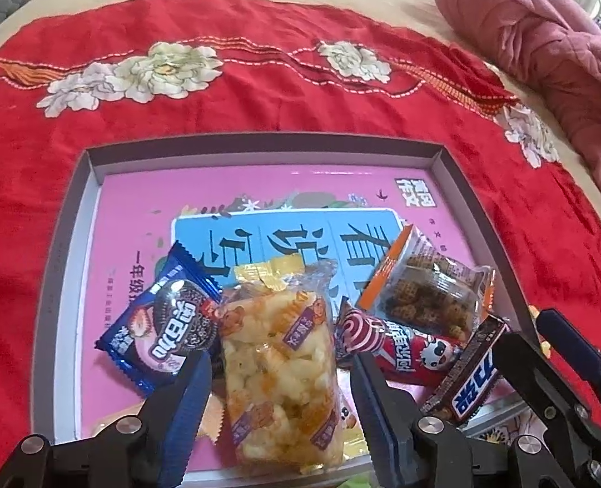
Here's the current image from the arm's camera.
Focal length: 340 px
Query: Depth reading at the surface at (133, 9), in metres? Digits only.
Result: 0.387
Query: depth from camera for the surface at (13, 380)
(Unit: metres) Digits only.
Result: 0.138
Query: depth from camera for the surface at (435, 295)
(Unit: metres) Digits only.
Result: 0.198
